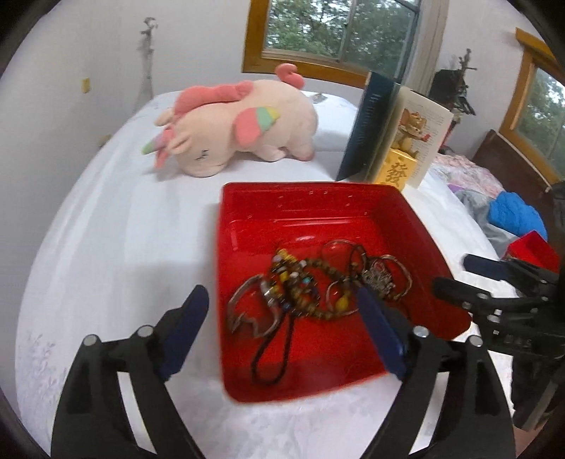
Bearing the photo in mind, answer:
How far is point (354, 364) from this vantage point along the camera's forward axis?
189 mm

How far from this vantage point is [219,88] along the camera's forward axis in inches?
10.65

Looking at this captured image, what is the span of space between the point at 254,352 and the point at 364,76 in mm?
2125

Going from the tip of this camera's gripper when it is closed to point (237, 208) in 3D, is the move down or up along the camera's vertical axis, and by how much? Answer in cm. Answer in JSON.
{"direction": "up", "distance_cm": 6.7}

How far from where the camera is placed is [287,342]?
0.200 m

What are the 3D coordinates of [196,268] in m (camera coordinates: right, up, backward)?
(-0.104, -0.042, -0.243)

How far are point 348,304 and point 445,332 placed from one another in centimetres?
13.2

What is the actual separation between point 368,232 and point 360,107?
199 millimetres

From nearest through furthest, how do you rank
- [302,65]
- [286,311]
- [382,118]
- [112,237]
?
[286,311]
[112,237]
[382,118]
[302,65]

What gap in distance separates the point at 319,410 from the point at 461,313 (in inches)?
7.24

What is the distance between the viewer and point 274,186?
264 millimetres

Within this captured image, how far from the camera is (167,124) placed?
0.958 feet

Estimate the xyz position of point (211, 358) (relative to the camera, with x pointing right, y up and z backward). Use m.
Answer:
(-0.070, -0.123, -0.179)

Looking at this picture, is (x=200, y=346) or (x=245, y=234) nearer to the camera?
(x=200, y=346)

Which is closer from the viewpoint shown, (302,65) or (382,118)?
(382,118)

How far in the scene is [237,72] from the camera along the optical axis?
1.314m

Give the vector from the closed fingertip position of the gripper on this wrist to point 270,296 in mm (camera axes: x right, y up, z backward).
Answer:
(-12, -28, -78)

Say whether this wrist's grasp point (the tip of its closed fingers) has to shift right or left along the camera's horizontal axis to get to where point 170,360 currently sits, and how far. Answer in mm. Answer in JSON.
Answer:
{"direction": "left", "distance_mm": 42}

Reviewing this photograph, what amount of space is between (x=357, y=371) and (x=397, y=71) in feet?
8.094

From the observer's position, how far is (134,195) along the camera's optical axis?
31.1 cm

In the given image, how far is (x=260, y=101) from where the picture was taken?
0.305 m

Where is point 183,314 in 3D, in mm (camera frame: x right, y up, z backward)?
(-43, -35, -82)

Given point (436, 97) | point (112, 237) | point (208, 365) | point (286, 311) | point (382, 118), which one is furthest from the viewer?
point (436, 97)

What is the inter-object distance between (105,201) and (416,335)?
1.490ft

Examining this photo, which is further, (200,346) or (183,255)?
(183,255)

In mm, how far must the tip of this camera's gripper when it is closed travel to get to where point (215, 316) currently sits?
118

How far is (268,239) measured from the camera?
287 millimetres
